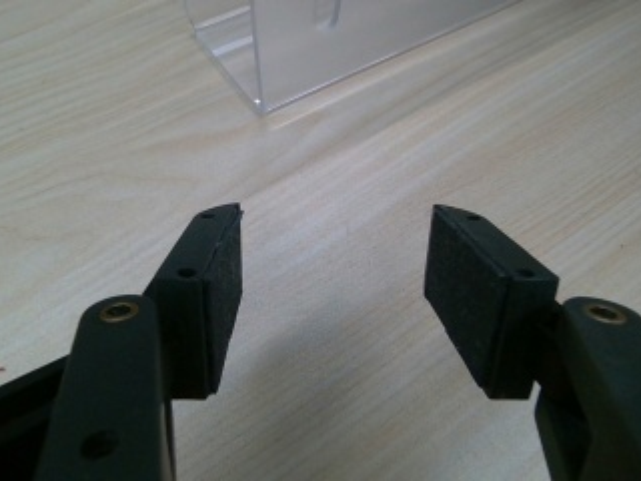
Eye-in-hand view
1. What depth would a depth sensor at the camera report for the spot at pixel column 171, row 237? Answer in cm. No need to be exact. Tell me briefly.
Approximately 15 cm.
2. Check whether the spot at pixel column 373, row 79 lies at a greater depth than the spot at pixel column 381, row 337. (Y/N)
Y
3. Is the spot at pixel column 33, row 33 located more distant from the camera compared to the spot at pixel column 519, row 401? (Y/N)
Y
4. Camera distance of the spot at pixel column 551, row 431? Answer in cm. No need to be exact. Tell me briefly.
Around 7 cm.
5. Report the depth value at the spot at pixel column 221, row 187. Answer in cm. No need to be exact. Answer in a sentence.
The spot at pixel column 221, row 187 sits about 16 cm away.
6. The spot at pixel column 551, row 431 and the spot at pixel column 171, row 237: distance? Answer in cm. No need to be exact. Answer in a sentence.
It's about 12 cm.
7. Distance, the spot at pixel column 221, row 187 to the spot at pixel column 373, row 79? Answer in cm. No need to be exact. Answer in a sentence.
The distance is about 8 cm.
